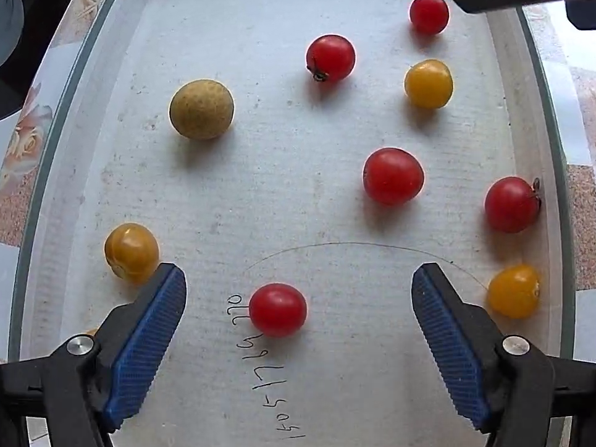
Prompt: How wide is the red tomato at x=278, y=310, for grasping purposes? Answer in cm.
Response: 2.1 centimeters.

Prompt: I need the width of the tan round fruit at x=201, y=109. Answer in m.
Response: 0.027 meters.

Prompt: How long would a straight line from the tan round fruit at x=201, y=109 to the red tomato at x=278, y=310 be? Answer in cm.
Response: 8.2 centimeters.

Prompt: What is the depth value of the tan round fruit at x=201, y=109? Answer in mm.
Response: 147 millimeters.

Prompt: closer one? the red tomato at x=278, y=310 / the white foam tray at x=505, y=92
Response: The red tomato.

